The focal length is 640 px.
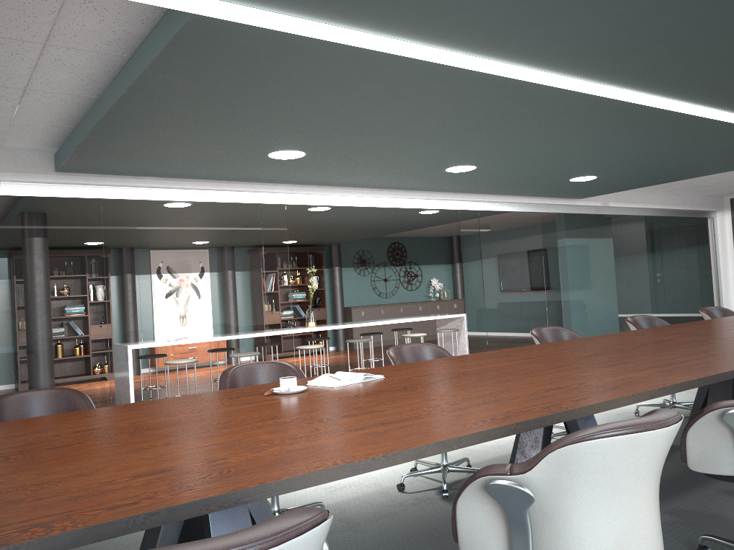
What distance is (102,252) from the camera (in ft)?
15.2

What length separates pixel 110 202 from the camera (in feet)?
15.4

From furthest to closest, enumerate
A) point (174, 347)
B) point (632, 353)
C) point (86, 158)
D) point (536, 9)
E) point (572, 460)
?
point (174, 347) → point (86, 158) → point (632, 353) → point (536, 9) → point (572, 460)

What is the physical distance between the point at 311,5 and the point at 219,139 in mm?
1805

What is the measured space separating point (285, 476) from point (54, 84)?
8.74ft

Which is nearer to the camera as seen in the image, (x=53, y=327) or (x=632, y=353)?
(x=632, y=353)

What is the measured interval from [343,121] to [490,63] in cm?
106

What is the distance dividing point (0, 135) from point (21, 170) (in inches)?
14.1

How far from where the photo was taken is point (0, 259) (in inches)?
168

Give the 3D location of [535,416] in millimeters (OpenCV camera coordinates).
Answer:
(460, 386, 1747)

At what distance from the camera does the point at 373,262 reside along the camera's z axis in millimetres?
13177

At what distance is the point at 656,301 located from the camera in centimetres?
863

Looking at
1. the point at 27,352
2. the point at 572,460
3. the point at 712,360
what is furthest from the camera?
the point at 27,352

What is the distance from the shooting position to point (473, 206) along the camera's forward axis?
22.2 feet

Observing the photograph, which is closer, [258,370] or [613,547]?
[613,547]

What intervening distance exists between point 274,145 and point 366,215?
3.92 m

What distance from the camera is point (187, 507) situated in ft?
3.86

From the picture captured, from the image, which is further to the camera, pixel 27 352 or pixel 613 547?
pixel 27 352

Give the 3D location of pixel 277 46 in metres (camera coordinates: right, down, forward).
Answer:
(-0.34, -0.87, 2.44)

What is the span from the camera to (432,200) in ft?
21.1

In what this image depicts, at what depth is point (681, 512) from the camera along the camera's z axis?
2869mm

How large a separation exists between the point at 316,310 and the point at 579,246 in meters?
5.42

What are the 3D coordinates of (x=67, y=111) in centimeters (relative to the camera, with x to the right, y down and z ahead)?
(-168, -92, 358)
